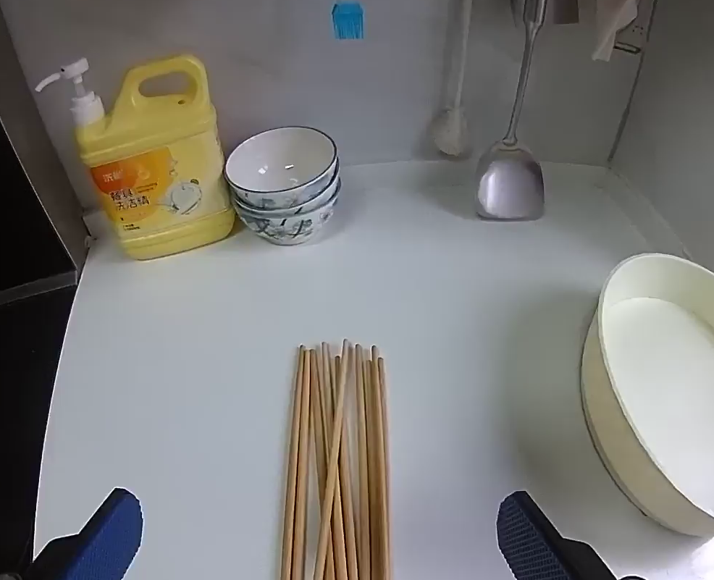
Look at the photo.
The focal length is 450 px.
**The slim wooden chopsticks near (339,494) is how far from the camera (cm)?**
Roughly 30.3 centimeters.

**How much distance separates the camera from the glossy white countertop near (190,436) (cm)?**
Roughly 33.6 centimeters.

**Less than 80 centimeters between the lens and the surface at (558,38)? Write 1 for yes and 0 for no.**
1

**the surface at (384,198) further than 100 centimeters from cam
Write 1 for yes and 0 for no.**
0

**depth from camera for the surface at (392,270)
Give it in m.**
Roughly 0.472 meters.

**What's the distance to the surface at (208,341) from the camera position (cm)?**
Roughly 40.3 centimeters.

